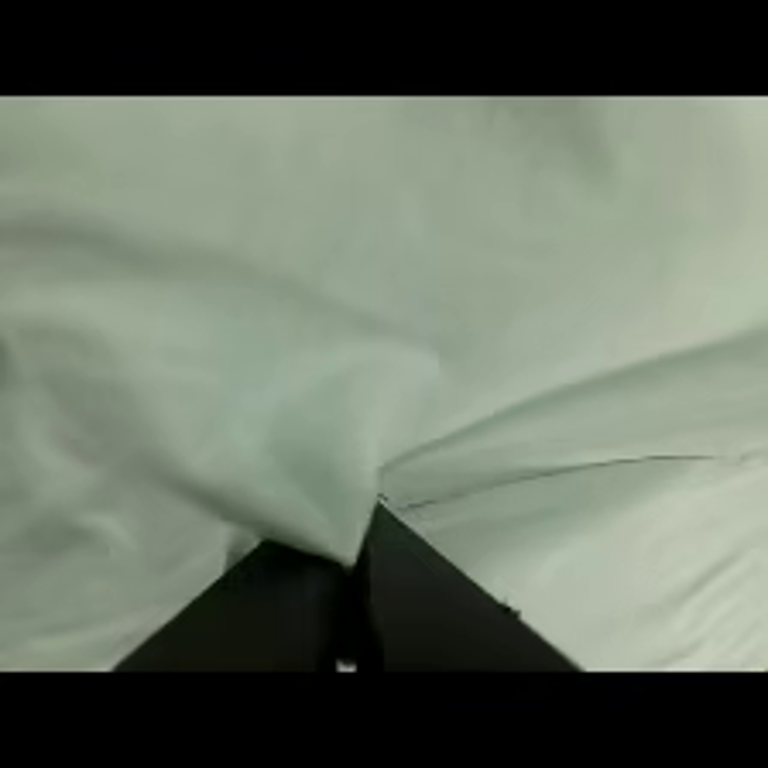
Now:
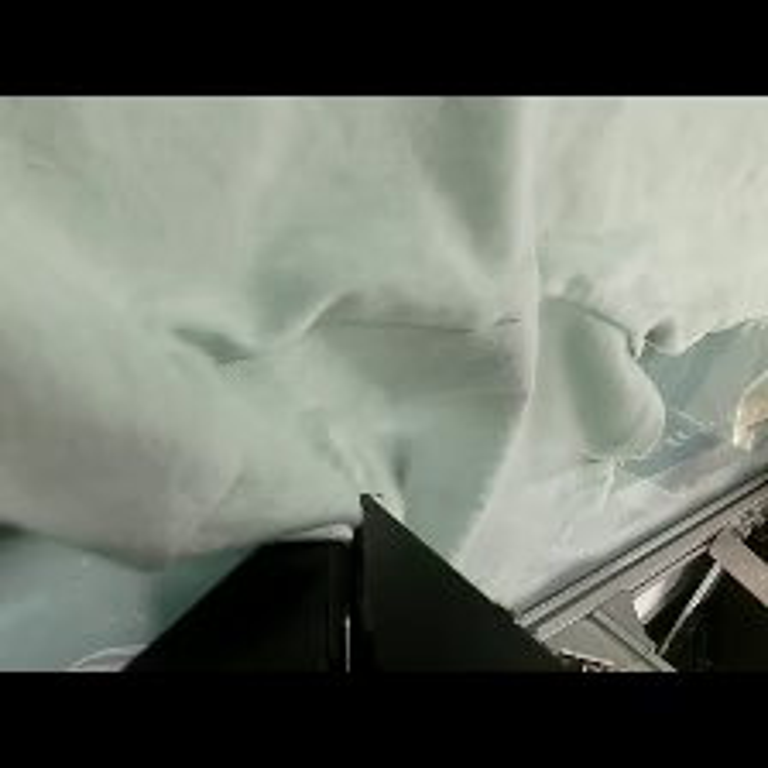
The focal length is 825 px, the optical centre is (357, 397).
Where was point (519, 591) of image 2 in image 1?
out of view
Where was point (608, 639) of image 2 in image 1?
out of view
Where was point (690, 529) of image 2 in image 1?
out of view
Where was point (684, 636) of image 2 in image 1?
out of view
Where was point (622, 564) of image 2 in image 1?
out of view
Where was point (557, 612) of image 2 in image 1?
out of view
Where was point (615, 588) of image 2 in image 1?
out of view
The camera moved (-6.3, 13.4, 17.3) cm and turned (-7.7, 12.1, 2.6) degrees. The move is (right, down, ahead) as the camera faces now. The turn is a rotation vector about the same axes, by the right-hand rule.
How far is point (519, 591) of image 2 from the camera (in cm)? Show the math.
Same point in image 1: out of view, so can't triangulate
Depth by eye ≈ 32.0 cm
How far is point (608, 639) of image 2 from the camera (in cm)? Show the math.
Same point in image 1: out of view, so can't triangulate
Depth by eye ≈ 35.2 cm
